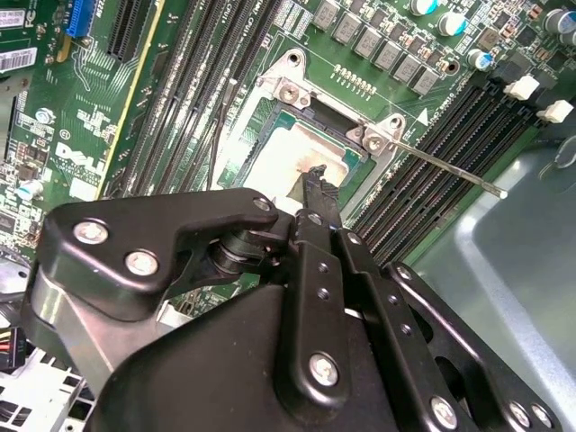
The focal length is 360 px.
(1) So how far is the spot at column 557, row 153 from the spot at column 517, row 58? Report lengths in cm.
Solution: 4.7 cm
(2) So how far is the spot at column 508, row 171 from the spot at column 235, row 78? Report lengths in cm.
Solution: 14.3 cm
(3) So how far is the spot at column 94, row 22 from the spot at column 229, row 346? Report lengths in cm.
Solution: 15.4 cm
